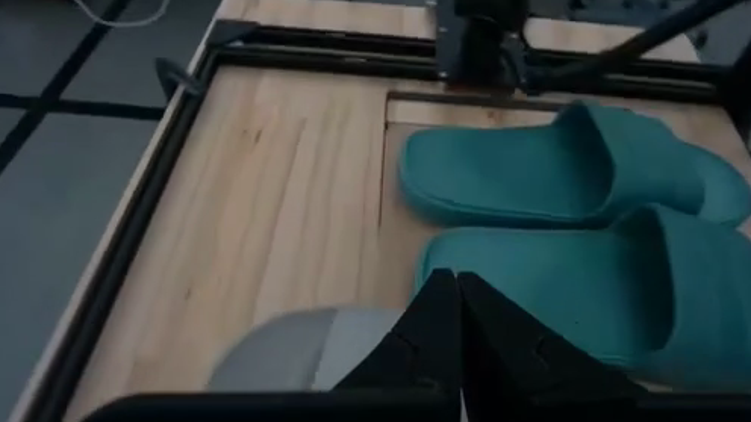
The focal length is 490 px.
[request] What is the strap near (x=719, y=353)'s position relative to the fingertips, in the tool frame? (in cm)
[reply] right by 15.9, down by 10.7 and forward by 12.8
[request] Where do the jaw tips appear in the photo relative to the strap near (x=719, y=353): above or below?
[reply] above
